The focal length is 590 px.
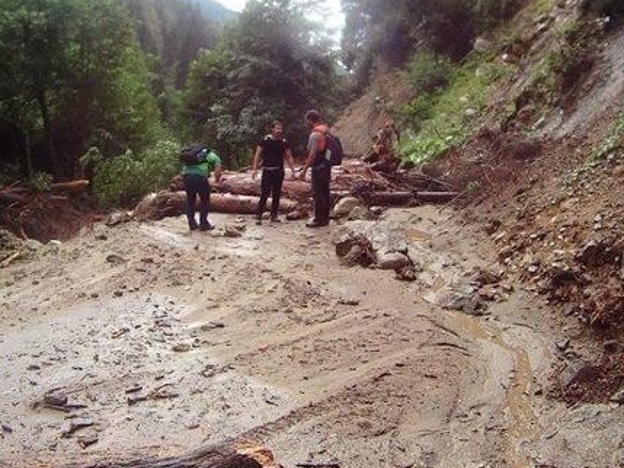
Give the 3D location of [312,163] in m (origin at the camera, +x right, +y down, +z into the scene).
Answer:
(0.01, -1.15, 9.75)

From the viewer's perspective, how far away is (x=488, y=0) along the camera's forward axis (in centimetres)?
1820

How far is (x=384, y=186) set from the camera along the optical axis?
11.5m

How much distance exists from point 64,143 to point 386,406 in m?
22.2

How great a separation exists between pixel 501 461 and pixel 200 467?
78.3 inches

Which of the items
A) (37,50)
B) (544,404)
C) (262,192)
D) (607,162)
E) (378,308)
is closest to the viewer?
(544,404)

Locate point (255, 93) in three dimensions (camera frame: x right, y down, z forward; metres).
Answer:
(-1.97, -4.93, 21.06)

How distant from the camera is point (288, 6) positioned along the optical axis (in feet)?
68.4

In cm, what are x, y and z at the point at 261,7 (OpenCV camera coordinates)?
(-177, -797, 2109)

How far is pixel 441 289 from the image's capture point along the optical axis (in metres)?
6.91

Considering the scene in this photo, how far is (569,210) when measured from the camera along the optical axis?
715 centimetres

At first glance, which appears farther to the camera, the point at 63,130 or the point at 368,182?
the point at 63,130

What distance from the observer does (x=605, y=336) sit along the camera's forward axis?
502 cm

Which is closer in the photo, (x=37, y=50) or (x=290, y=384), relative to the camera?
(x=290, y=384)

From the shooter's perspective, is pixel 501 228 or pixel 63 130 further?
pixel 63 130

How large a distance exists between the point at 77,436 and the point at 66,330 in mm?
2120

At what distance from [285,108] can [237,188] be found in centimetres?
938

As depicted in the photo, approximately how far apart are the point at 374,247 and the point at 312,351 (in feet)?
9.88

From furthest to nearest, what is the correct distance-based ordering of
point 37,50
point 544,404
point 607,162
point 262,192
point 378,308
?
point 37,50 > point 262,192 > point 607,162 > point 378,308 > point 544,404

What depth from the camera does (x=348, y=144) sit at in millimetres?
22976

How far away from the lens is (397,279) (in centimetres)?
737

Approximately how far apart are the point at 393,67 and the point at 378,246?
57.6 feet

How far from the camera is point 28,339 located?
6124 mm
